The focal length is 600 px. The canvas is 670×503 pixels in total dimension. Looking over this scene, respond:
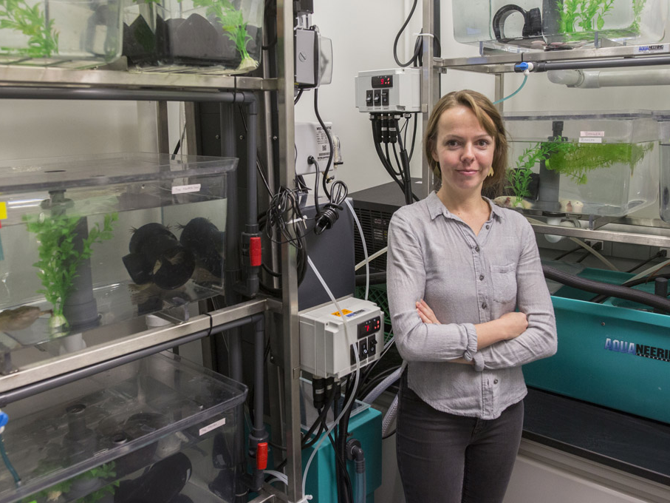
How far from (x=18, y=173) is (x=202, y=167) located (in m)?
0.38

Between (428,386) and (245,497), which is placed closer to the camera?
(428,386)

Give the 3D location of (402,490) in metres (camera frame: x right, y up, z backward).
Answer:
(0.23, -0.83, -2.07)

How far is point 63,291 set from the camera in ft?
4.04

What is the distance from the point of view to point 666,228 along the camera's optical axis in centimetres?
171

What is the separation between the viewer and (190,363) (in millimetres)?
1729

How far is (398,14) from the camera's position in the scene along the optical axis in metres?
2.92

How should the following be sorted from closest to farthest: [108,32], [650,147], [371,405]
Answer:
[108,32] < [650,147] < [371,405]

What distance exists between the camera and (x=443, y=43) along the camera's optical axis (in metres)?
2.83

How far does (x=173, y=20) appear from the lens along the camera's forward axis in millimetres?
1246

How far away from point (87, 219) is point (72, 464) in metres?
0.54

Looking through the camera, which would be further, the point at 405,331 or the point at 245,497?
the point at 245,497

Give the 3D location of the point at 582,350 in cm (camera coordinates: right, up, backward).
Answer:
(76, -30, -180)

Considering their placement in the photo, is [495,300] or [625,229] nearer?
[495,300]

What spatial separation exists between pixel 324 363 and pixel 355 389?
189 mm

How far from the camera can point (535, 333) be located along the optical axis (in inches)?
56.6

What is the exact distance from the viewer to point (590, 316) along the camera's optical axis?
175 centimetres

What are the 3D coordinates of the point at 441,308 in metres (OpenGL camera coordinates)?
(0.26, -0.14, -1.46)

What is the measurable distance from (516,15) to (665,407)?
124cm

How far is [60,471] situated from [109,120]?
103cm

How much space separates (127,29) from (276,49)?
1.25 feet

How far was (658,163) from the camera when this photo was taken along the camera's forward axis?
174cm

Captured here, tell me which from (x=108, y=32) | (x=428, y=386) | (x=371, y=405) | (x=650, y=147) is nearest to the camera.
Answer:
(x=108, y=32)
